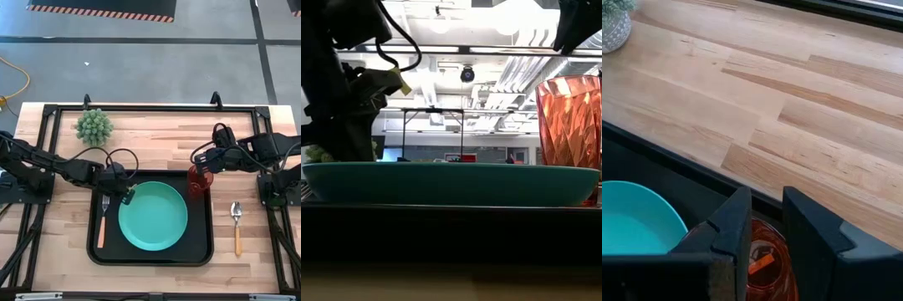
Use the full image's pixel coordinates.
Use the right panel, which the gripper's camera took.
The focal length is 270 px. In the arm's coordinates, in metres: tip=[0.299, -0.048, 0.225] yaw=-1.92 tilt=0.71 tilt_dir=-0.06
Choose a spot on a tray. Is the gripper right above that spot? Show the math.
Tray: pixel (696, 194)
Where the gripper would land: (799, 225)
Error right in the picture ≈ -0.131 m
Error up in the picture ≈ 0.042 m
Picture right, in the arm's axes = (cos(yaw), sin(yaw)) = (cos(-1.92), sin(-1.92)) = (-0.342, -0.940)
Picture up, in the arm's axes = (-sin(yaw), cos(yaw)) = (0.940, -0.342)
Move = error right × picture right + error up × picture up = -0.131 × (-0.342, -0.940) + 0.042 × (0.940, -0.342) = (0.084, 0.109) m
Goal = tip + move = (0.299, -0.048) + (0.084, 0.109) = (0.383, 0.061) m
Length of the move = √(0.084² + 0.109²) = 0.138 m
Lined up (within 0.02 m)? 0.138 ≥ 0.02, so no
